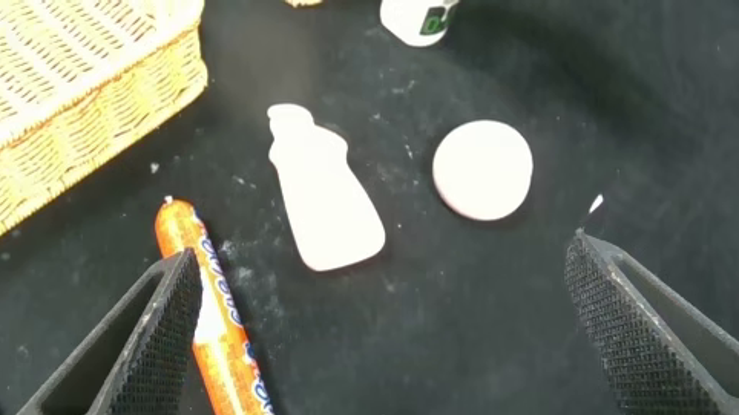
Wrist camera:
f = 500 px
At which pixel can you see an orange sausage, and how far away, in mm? column 216, row 360, 263 millimetres
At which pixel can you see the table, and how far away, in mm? column 382, row 307, 314 millimetres
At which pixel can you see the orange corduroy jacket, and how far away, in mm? I can't answer that: there isn't an orange corduroy jacket in the photo.
